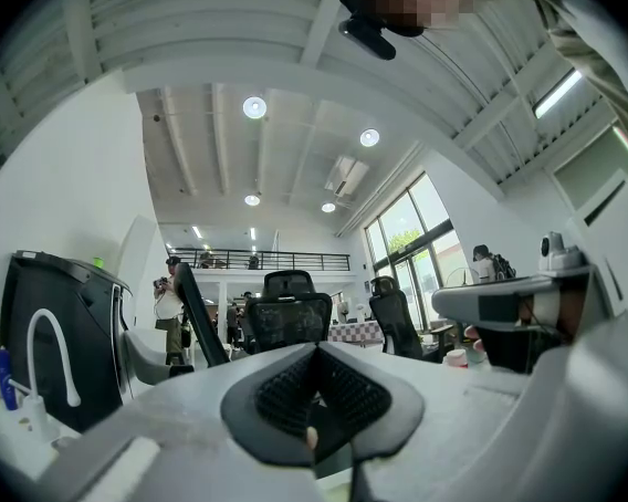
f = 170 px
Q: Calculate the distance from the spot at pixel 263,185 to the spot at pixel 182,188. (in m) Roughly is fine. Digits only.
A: 3.3
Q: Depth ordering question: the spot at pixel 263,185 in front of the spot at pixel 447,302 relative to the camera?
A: No
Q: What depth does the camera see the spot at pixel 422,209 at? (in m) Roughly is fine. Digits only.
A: 4.2
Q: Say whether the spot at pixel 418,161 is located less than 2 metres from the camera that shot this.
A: No
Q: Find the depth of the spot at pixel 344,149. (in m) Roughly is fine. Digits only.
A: 4.9
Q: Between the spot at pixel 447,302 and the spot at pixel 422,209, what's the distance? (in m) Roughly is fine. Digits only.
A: 5.2
